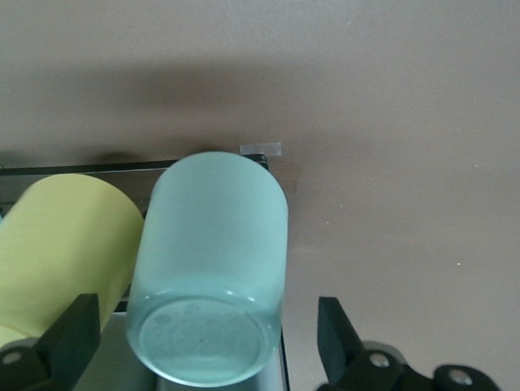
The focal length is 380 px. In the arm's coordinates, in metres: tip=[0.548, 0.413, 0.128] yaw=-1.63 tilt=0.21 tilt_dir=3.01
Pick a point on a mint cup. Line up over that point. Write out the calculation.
Mint cup: at (210, 270)
Spot straight below the gripper: (212, 305)
Offset right in the image ≈ 0.002 m
Offset up in the image ≈ 0.032 m
Image right, in the arm's axes = (cos(yaw), sin(yaw)) = (cos(-1.63), sin(-1.63)) = (-0.059, -0.998)
Image up, in the arm's axes = (-sin(yaw), cos(yaw)) = (0.998, -0.059)
Move = offset right * image right + offset up * image up = 0.002 * (-0.059, -0.998) + 0.032 * (0.998, -0.059) = (0.032, -0.004) m
Target = tip + move = (0.548, 0.413) + (0.032, -0.004) = (0.580, 0.409) m
Length of the move = sqrt(0.032^2 + (-0.004)^2) = 0.032 m
Lined up already (within 0.02 m)? 0.032 >= 0.02, so no
